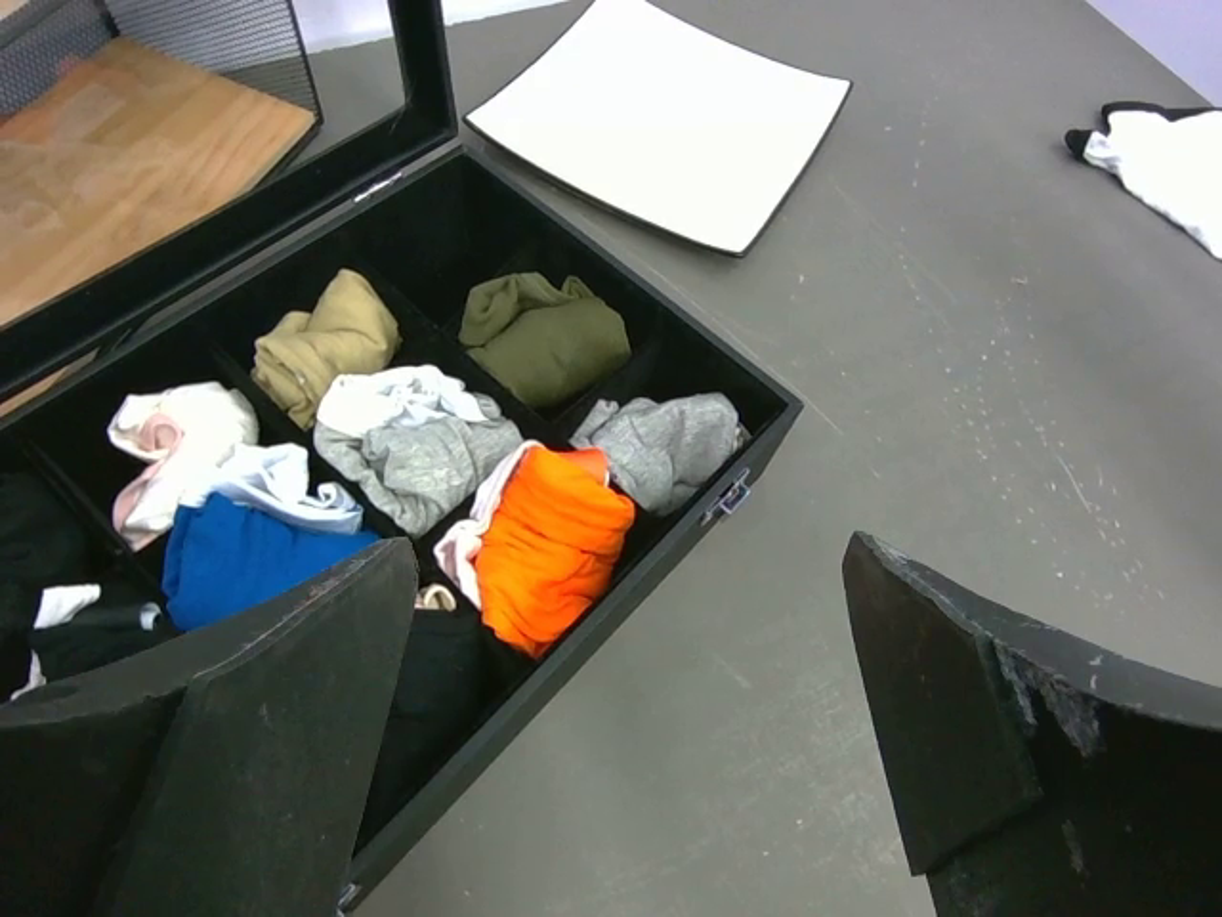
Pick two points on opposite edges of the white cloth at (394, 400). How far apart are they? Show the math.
Physical size ≈ 6.8 cm
Opposite edges: (318, 411), (464, 391)
Size in pixels = √((464 − 318)² + (411 − 391)²) = 147 px
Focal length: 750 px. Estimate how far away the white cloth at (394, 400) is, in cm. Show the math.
Depth = focal length × physical size / size in pixels = 750 × 6.8 / 147 = 34.7 cm
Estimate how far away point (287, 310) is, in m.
0.387
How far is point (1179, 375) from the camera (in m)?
0.492
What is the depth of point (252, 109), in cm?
48.8
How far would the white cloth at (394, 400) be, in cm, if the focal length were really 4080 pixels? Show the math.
Depth = focal length × physical size / size in pixels = 4080 × 6.8 / 147 = 188.7 cm
